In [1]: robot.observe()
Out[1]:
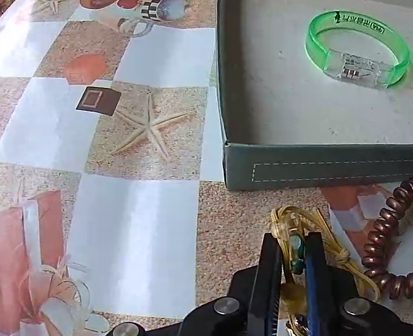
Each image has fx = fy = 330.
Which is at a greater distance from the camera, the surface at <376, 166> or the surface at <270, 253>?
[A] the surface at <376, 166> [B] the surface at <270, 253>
A
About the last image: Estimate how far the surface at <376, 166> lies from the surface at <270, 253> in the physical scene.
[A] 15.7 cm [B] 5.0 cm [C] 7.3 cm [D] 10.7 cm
C
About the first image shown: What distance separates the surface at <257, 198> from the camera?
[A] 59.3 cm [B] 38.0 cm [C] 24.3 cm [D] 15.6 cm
D
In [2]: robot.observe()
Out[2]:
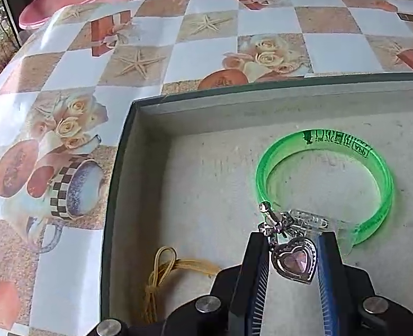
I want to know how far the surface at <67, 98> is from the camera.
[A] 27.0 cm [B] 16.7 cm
A
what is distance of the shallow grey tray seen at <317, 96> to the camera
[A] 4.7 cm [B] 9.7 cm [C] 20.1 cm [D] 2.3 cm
C
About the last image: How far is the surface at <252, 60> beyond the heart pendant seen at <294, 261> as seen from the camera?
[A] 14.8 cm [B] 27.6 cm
A
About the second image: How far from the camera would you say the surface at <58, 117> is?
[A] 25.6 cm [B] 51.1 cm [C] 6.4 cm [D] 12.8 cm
A
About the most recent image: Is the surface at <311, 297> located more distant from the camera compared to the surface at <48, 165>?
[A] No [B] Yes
A
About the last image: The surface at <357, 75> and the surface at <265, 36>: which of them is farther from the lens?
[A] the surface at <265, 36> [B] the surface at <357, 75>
A
